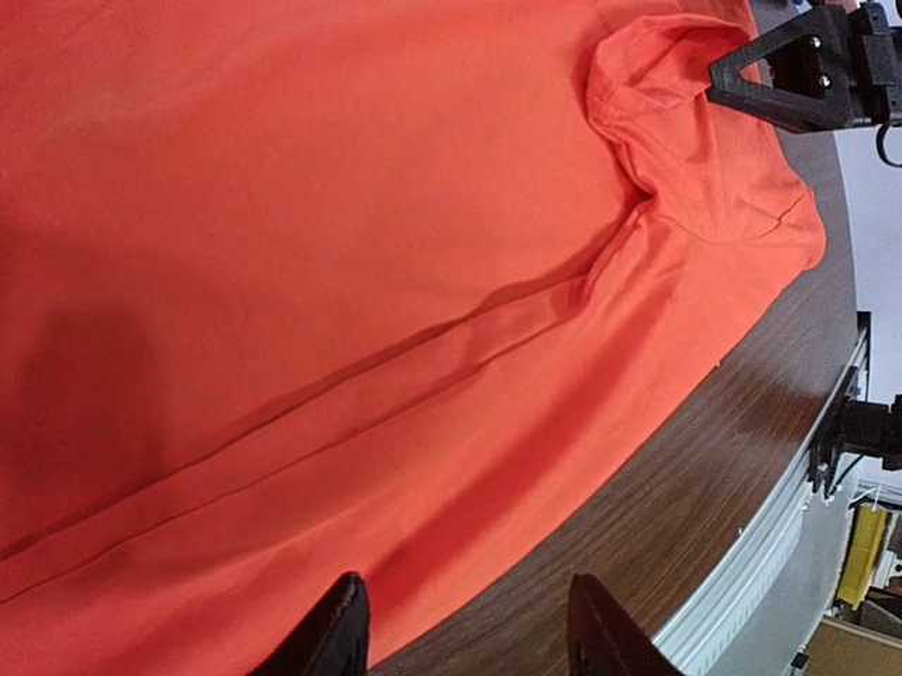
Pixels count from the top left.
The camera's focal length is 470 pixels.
TCP correction for the orange cloth at (364, 273): left by 1.2 in, up by 2.0 in
the orange cloth at (364, 273) approach depth from fingertips: 2.7 in
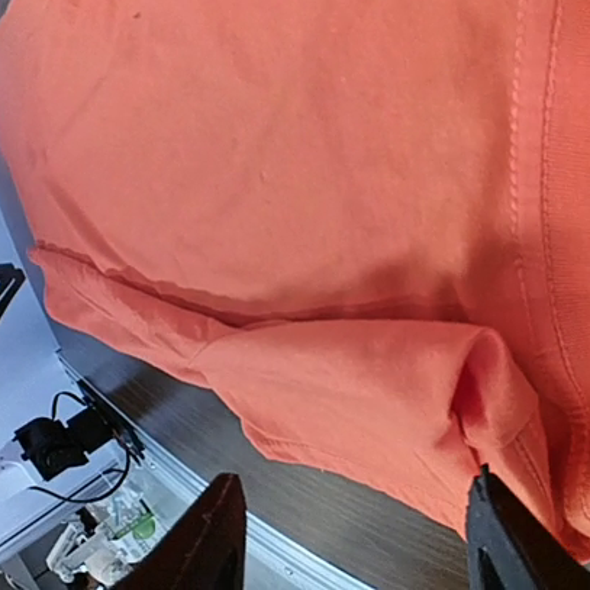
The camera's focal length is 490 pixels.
TCP correction for the orange cloth at (306, 126): left by 0.6 in, up by 2.2 in
the orange cloth at (306, 126) approach depth from fingertips: 4.2 in
